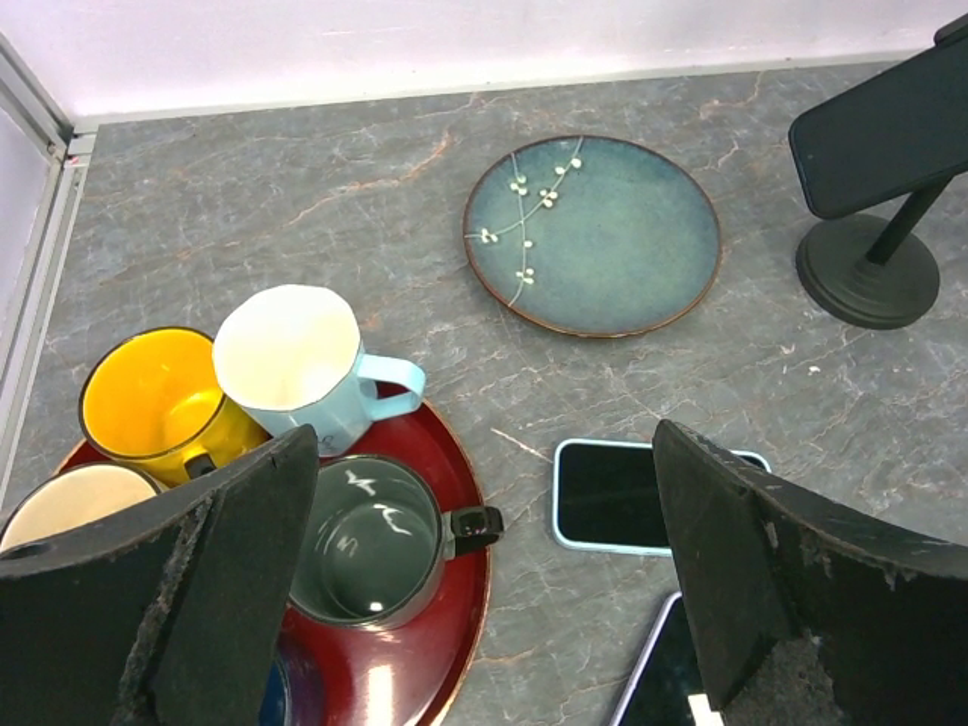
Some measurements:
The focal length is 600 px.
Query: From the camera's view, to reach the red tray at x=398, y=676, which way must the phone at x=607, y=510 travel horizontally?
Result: left
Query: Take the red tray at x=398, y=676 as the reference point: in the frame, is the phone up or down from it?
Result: up
